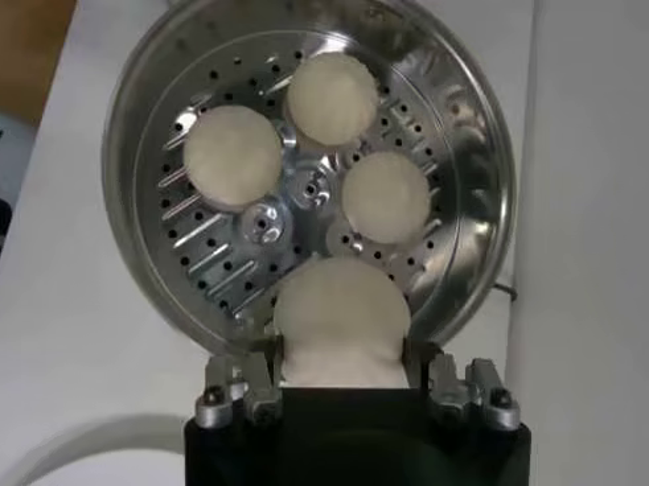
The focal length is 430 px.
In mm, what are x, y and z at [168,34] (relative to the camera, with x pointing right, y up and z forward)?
(-107, 142, 294)

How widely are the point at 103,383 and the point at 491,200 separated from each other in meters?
0.415

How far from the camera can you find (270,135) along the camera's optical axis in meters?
0.339

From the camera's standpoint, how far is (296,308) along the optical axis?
229 mm

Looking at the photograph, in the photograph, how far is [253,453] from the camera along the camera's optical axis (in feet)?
0.435

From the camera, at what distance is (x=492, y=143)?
343 mm

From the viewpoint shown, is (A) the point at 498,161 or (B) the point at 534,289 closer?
(A) the point at 498,161

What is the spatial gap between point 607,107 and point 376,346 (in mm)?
447

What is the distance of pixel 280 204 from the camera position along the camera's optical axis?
0.365 meters

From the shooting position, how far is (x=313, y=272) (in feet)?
0.769

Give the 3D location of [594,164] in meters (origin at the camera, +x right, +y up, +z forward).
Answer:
(0.308, 0.090, 0.493)

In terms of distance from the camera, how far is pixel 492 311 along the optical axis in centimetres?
55.8

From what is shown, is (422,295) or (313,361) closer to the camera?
(313,361)

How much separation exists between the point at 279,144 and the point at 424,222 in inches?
5.38

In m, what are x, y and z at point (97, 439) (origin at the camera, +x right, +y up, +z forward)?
(-0.231, -0.199, 0.434)

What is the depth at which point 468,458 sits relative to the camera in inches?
5.28

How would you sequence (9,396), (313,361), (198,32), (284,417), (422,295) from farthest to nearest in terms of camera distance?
(9,396) > (422,295) > (198,32) > (313,361) > (284,417)

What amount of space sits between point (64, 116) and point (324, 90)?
0.318 metres

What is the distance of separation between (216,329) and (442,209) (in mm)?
222

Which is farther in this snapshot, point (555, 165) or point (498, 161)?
point (555, 165)

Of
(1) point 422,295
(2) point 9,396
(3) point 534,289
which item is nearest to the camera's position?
(1) point 422,295

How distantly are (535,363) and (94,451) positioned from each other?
1.640 ft

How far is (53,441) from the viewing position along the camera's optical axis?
0.425 m
